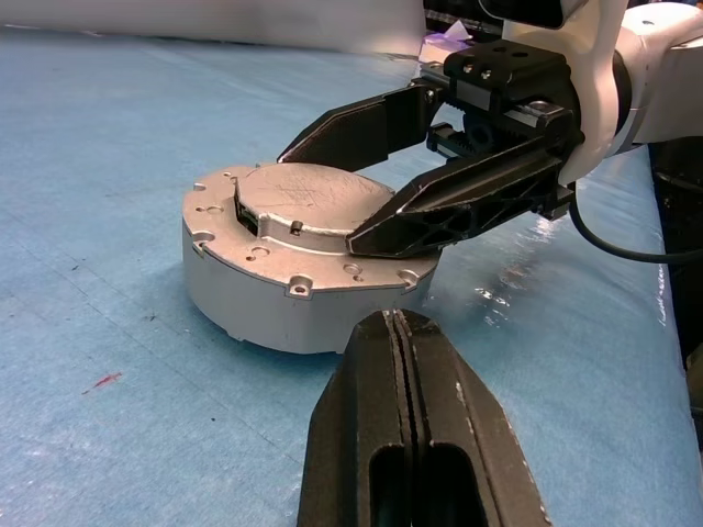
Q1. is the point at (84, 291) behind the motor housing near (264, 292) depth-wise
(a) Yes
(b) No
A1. a

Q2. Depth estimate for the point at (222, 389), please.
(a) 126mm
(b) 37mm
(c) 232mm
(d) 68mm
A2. a

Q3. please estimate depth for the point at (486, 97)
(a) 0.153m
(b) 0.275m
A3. a

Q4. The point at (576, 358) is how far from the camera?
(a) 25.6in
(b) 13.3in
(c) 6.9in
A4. c

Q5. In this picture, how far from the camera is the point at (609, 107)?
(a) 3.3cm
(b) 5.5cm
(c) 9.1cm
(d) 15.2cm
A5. d

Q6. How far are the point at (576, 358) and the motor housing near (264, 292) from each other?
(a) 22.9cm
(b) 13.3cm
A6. b

